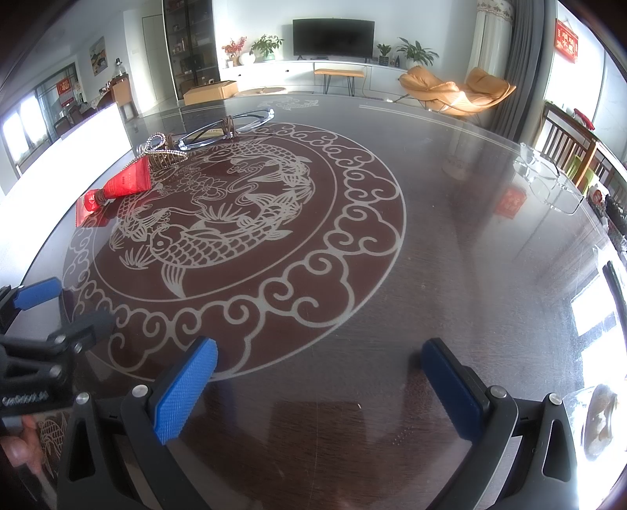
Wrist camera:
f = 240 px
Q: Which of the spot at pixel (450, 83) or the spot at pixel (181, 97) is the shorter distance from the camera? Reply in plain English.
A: The spot at pixel (450, 83), it seems.
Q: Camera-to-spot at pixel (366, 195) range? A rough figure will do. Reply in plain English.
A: That's 0.19 metres.
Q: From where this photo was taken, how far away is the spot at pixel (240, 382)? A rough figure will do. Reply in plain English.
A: Roughly 0.11 metres.
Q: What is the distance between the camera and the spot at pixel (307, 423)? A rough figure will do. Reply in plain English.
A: 0.10 metres, roughly.
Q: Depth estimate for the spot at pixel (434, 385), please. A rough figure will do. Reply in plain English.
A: I'd estimate 0.09 metres.
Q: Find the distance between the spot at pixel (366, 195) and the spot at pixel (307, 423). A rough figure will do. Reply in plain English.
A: I get 0.17 metres.
